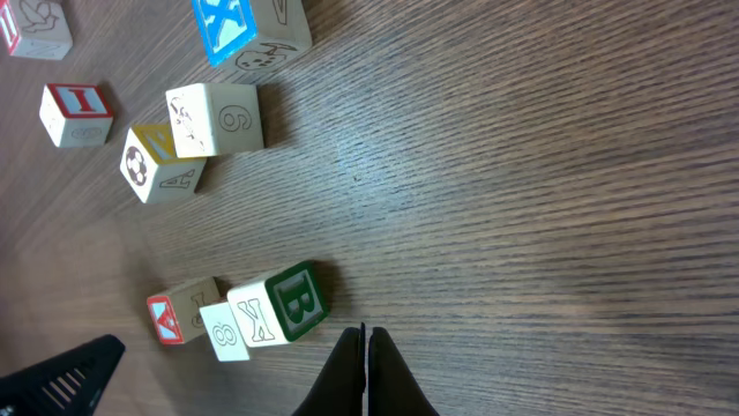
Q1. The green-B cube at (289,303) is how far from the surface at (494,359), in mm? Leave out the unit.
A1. 87

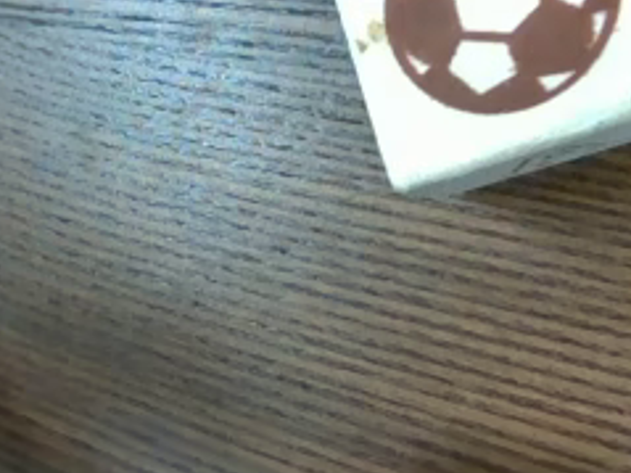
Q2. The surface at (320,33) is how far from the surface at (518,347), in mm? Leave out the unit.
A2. 49

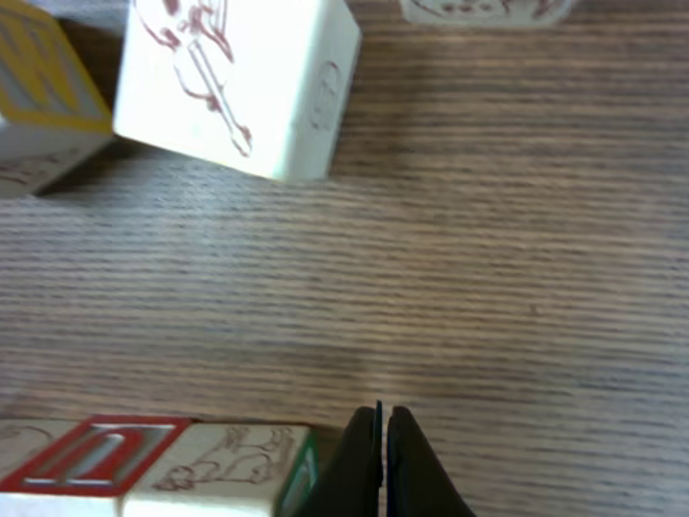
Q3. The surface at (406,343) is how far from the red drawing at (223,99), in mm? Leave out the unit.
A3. 63

